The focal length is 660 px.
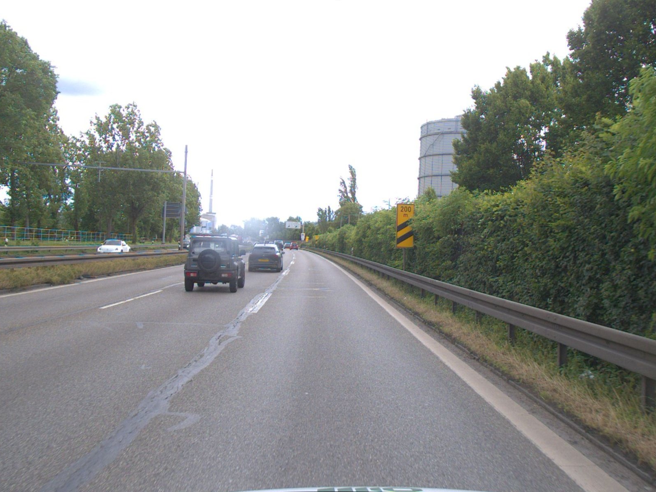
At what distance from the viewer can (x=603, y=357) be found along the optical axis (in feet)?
21.2

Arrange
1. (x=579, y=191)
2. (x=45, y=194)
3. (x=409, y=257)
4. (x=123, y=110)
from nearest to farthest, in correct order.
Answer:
1. (x=579, y=191)
2. (x=409, y=257)
3. (x=45, y=194)
4. (x=123, y=110)

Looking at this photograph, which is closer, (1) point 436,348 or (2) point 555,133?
(1) point 436,348

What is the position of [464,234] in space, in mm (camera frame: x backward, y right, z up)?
(-16862, 3491, 288)

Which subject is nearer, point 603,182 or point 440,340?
point 603,182

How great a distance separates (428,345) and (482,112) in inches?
886

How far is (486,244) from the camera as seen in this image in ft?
45.2

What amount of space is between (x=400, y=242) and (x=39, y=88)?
3288cm

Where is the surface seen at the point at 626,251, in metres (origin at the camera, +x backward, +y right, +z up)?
(-7.58, 3.43, -0.06)

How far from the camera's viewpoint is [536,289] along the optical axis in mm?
10803

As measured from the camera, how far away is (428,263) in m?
20.2

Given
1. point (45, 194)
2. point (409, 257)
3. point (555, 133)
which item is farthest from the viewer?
point (45, 194)

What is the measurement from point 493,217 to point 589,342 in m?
6.92

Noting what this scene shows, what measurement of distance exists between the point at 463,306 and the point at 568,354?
5.56m

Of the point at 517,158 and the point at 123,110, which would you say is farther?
the point at 123,110

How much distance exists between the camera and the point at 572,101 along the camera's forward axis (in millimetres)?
19236

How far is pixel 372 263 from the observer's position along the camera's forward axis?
33008 millimetres

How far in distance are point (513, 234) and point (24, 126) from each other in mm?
38870

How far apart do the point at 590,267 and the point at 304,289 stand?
14780mm

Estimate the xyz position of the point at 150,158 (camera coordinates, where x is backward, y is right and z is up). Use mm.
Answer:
(-79663, -21332, 10003)

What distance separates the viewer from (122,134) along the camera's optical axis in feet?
260

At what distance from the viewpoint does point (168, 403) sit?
6.49 meters

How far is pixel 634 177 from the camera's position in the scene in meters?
6.35
